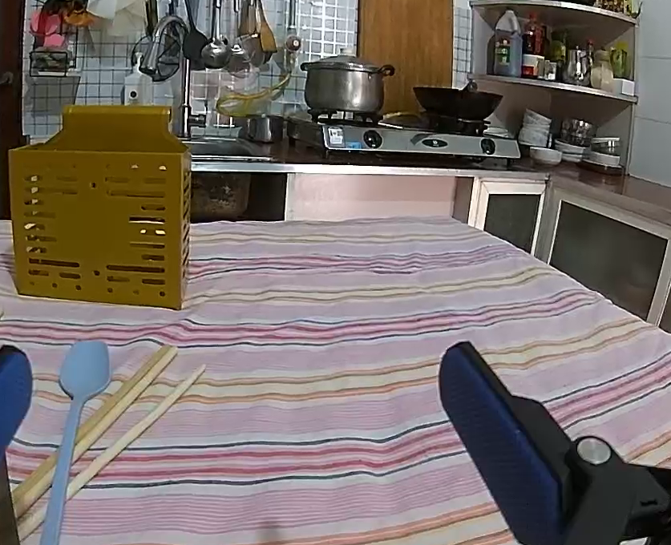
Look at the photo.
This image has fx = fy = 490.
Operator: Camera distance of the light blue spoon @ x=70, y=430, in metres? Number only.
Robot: 0.231
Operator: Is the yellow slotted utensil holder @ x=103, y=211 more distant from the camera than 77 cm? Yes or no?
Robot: no
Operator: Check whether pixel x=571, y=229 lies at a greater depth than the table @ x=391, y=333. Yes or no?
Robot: yes
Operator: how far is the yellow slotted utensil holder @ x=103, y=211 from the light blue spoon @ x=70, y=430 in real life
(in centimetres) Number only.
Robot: 19.8
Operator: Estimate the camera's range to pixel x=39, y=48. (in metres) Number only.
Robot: 1.215
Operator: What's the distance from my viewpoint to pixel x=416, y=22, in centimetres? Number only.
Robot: 176.6
